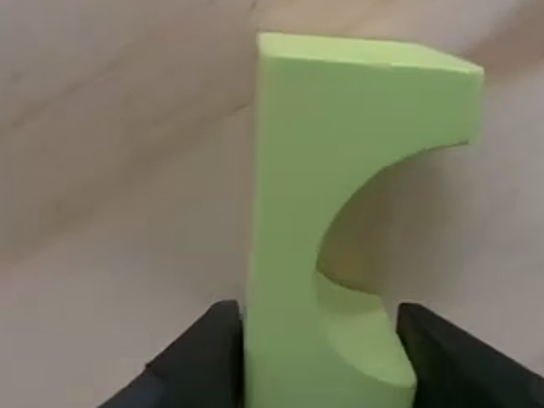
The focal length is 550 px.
- more distant of the surface at (299, 87) / the surface at (61, 209): the surface at (61, 209)
- distance from the surface at (61, 209) to the surface at (126, 75): 3 centimetres
- the surface at (522, 181) observed depth: 11 centimetres
- lens-to-surface at (285, 192) distance: 8 centimetres
